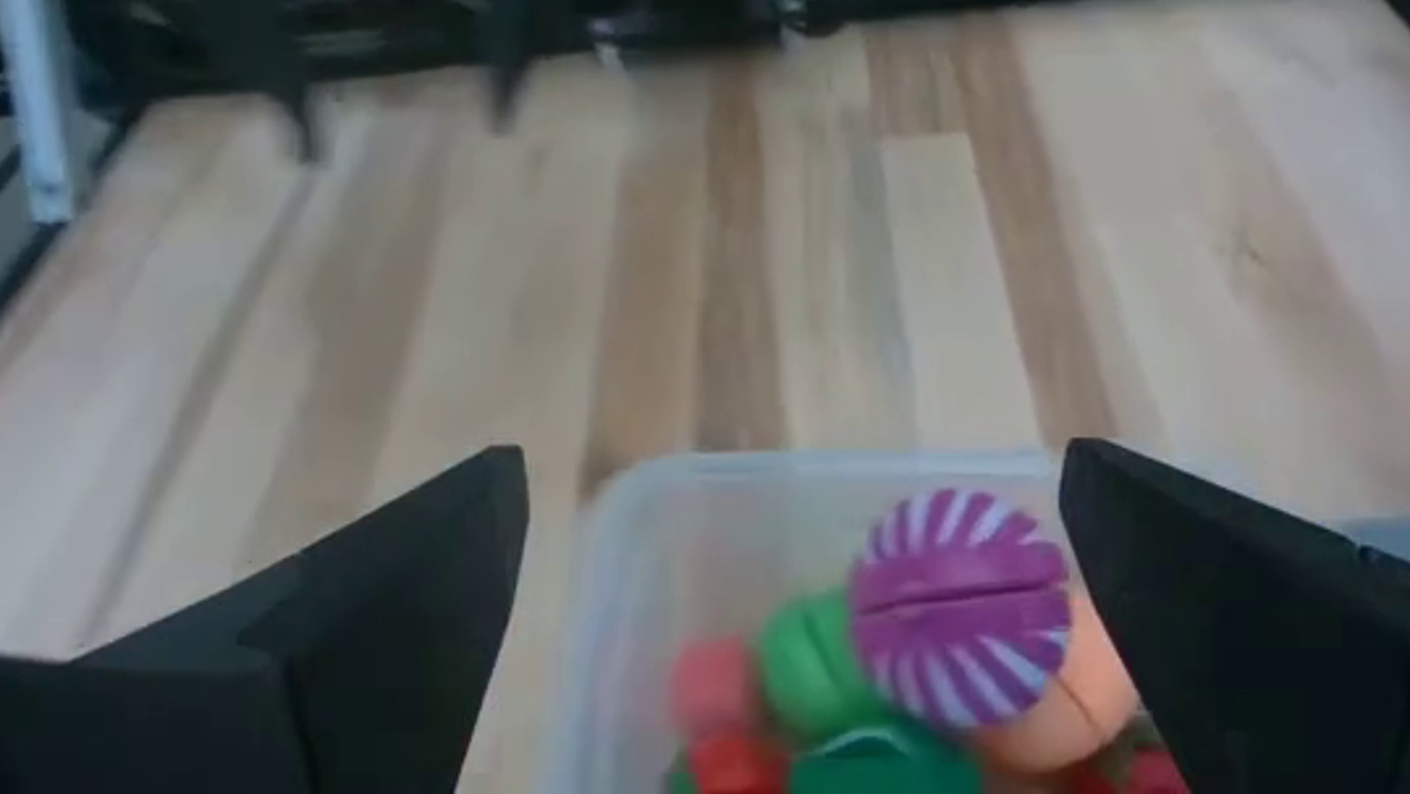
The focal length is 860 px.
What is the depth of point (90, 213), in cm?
48.1
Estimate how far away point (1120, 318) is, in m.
0.34
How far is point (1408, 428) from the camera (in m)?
0.30
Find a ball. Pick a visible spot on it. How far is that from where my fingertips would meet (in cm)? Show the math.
Where the fingertips would meet: pixel (798, 475), depth ≈ 10.9 cm
Ball: pixel (960, 569), depth ≈ 19.1 cm
Forward = object depth - fingertip depth = 19.1 - 10.9 = 8.2 cm
Right of the fingertips ≈ 4.4 cm
Down from the fingertips ≈ 3.5 cm
Total distance = √(forward² + right² + down²) = √(8.2² + 4.4² + 3.5²) = 9.9 cm
